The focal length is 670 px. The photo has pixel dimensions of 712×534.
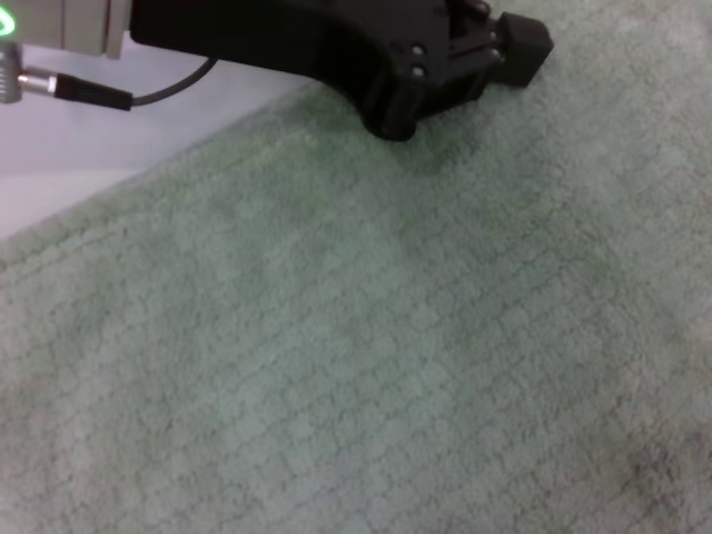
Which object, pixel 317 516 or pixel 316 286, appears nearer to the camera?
pixel 317 516

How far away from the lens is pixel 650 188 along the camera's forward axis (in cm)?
23.8

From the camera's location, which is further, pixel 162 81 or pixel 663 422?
pixel 162 81

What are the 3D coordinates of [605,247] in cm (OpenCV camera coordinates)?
(8.2, -0.7, 23.1)

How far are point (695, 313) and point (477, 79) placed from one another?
10.7 centimetres

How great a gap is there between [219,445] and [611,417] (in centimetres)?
12.2

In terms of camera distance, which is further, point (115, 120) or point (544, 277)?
point (115, 120)

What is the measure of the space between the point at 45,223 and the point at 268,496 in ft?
0.413

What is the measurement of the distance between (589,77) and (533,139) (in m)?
0.035

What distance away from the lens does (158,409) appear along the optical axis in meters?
0.218

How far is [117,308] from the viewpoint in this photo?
23.1cm

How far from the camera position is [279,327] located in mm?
227

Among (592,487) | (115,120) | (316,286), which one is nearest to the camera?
(592,487)

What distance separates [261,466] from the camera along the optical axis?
0.210 m

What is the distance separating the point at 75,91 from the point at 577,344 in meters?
0.195

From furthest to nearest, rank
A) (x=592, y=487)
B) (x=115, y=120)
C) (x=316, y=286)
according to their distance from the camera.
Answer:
1. (x=115, y=120)
2. (x=316, y=286)
3. (x=592, y=487)

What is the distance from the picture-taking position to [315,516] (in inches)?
8.00

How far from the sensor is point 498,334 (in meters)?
0.222

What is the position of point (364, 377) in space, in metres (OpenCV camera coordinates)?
(0.000, 0.036, 0.219)

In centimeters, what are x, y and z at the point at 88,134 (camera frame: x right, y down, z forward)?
(-10.8, -5.3, 26.8)

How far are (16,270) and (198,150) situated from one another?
7.6cm

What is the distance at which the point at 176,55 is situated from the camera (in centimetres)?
28.2

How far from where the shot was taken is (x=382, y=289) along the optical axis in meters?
0.230
